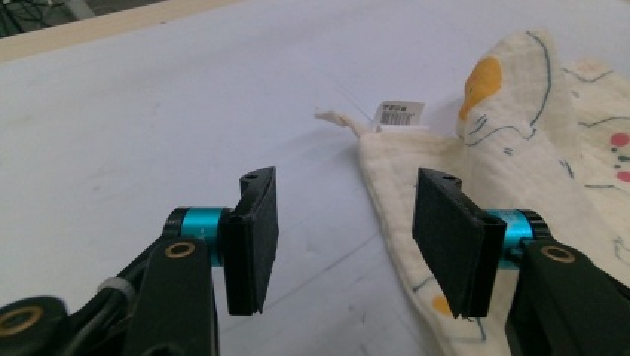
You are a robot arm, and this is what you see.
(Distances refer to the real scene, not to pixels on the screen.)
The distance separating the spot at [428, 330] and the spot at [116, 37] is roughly 27.3 centimetres.
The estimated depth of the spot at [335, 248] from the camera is 14.7 centimetres.
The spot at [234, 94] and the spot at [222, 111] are 1.7 centimetres apart.
